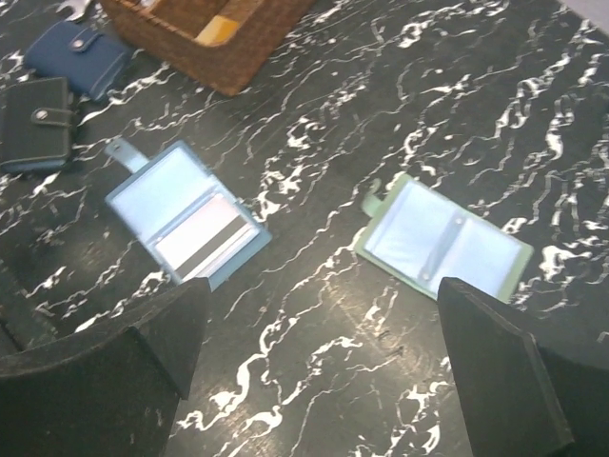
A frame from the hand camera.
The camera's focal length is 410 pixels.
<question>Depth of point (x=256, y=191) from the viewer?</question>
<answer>That's 45.6 centimetres.</answer>
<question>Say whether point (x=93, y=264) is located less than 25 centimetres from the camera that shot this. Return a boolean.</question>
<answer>false</answer>
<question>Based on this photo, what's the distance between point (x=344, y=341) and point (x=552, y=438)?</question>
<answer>roughly 33.9 centimetres</answer>
